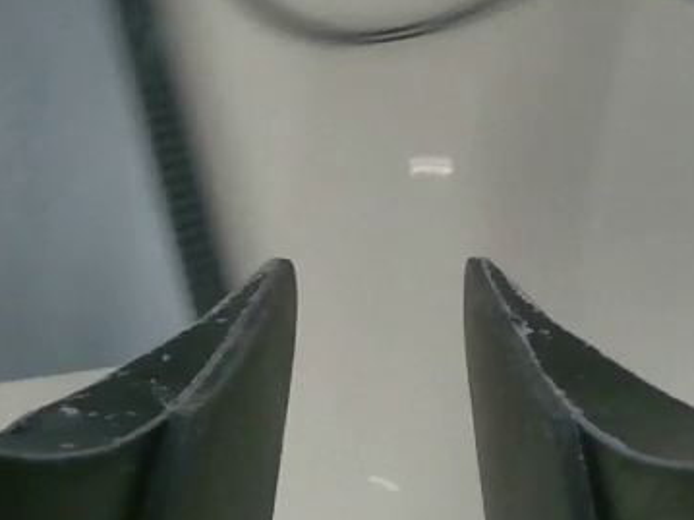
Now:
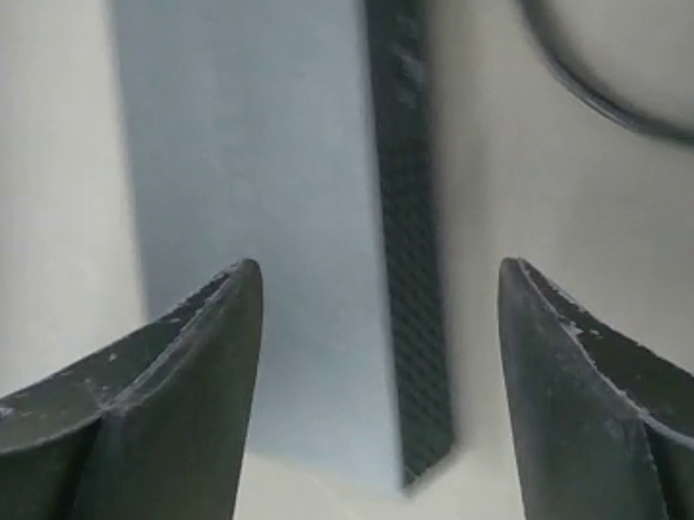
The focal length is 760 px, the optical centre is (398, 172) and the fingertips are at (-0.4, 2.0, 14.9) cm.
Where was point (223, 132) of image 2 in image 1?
[6, 121]
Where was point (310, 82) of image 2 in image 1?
[74, 69]
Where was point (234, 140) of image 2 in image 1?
[17, 126]
